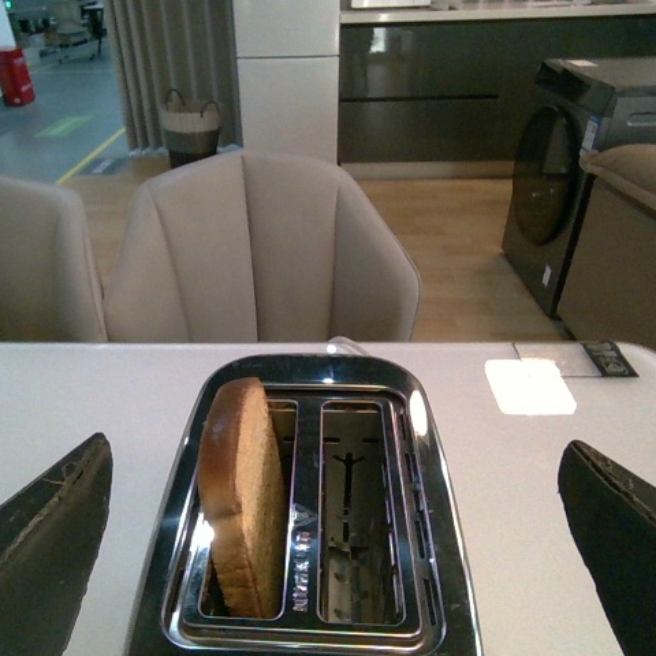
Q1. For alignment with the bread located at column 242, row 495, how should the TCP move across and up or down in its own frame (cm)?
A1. 2.9 to the left, then 11.4 down

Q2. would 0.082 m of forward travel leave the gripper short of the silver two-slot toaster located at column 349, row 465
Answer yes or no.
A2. yes

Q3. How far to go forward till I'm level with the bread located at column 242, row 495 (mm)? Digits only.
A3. 98

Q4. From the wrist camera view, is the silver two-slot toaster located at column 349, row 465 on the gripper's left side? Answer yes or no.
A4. no

